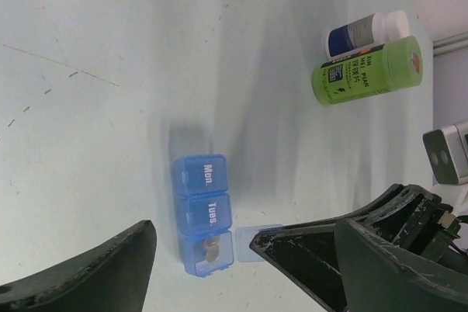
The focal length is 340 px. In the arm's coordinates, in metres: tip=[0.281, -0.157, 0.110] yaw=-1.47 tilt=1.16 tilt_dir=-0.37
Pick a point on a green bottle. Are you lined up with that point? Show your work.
Green bottle: at (381, 70)
Spot straight below the gripper: (131, 225)
Offset right in the picture ≈ 0.218 m
Offset up in the picture ≈ 0.151 m
Picture right, in the arm's axes = (cos(yaw), sin(yaw)) = (cos(-1.47), sin(-1.47)) = (0.101, -0.995)
Picture up, in the arm's axes = (-sin(yaw), cos(yaw)) = (0.995, 0.101)
Move = offset right × picture right + offset up × picture up = 0.218 × (0.101, -0.995) + 0.151 × (0.995, 0.101) = (0.172, -0.202) m
New position = tip + move = (0.281, -0.157) + (0.172, -0.202) = (0.453, -0.359) m
Distance to move = √(0.172² + (-0.202)²) = 0.265 m
Lined up (within 0.02 m)? 0.265 ≥ 0.02, so no
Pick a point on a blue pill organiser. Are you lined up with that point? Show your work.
Blue pill organiser: at (202, 203)
Spot straight below the gripper: (131, 225)
Offset right in the picture ≈ 0.041 m
Offset up in the picture ≈ 0.015 m
Picture right, in the arm's axes = (cos(yaw), sin(yaw)) = (cos(-1.47), sin(-1.47)) = (0.101, -0.995)
Picture up, in the arm's axes = (-sin(yaw), cos(yaw)) = (0.995, 0.101)
Move = offset right × picture right + offset up × picture up = 0.041 × (0.101, -0.995) + 0.015 × (0.995, 0.101) = (0.019, -0.039) m
New position = tip + move = (0.281, -0.157) + (0.019, -0.039) = (0.300, -0.196) m
Distance to move = √(0.019² + (-0.039)²) = 0.043 m
Lined up (within 0.02 m)? 0.043 ≥ 0.02, so no
